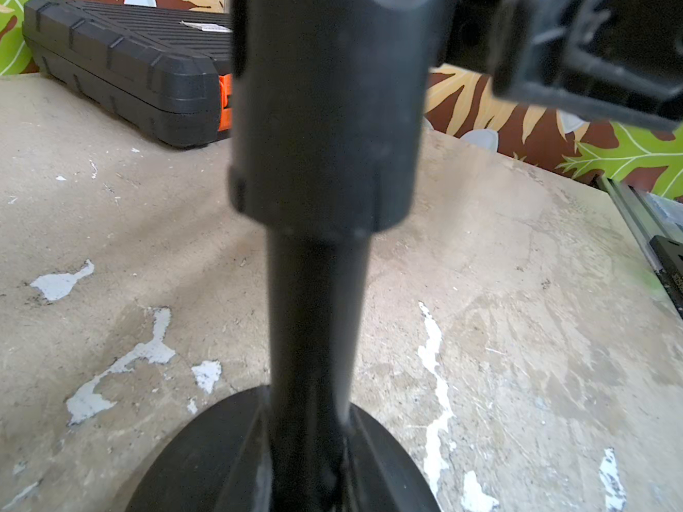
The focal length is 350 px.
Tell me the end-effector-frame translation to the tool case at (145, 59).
Left: 5.6 in, up: 3.0 in, forward: 10.6 in.
